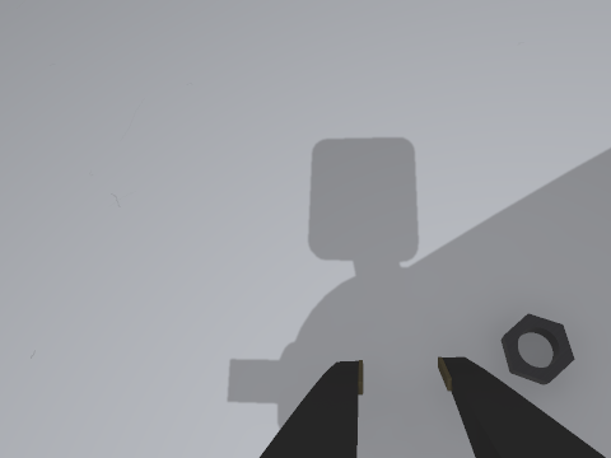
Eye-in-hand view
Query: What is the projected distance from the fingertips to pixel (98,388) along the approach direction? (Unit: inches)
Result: 0.9
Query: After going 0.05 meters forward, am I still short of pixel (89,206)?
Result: Yes.
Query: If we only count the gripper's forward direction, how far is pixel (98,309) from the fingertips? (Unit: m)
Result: 0.039
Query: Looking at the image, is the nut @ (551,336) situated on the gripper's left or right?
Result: right
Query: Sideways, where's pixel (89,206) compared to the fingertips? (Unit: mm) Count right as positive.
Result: -145
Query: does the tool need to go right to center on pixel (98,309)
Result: No.
